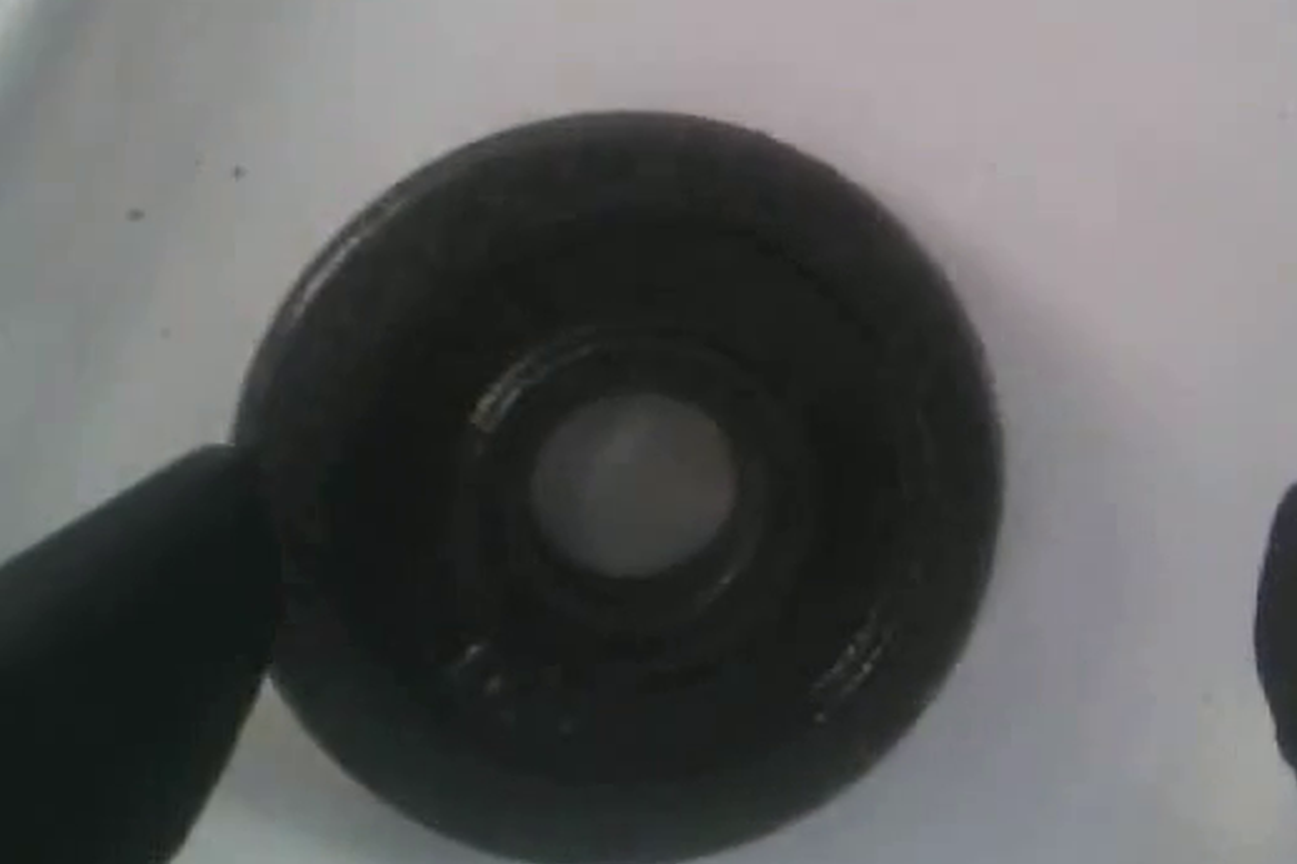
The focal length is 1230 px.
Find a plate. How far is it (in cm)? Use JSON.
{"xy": [624, 497], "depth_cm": 14.9}
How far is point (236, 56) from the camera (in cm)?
14.6
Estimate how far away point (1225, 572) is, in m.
0.169
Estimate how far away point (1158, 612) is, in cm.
16.7
